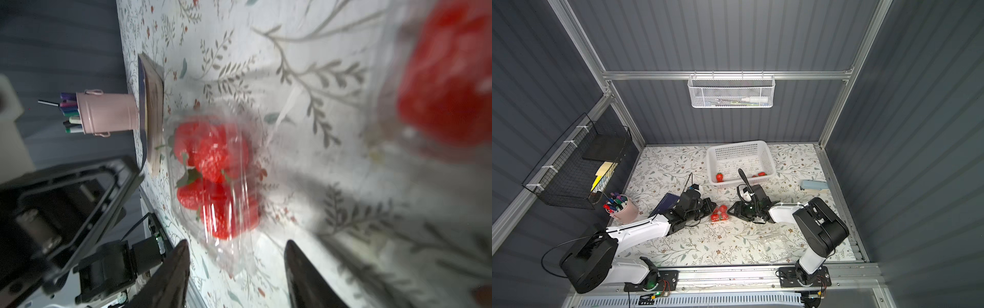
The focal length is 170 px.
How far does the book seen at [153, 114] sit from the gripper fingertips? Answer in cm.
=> Around 25.6cm
